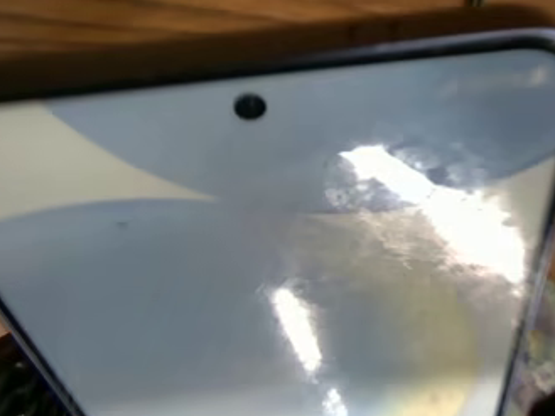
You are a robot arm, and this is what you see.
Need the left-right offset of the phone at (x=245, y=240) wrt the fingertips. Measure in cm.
left 1.2

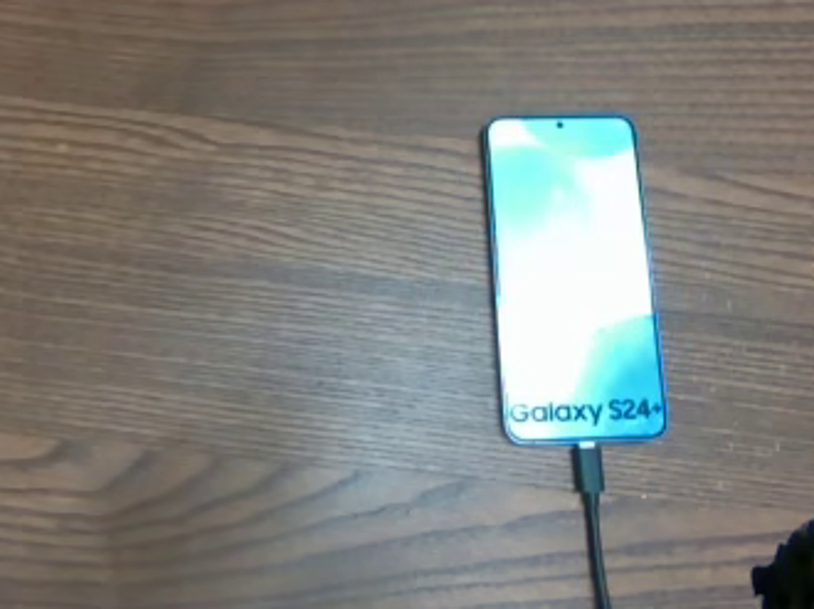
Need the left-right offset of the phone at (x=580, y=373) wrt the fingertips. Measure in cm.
right 11.1

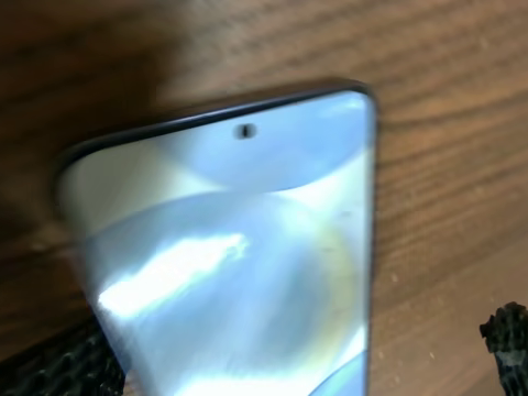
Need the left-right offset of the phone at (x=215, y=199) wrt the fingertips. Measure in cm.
left 1.8

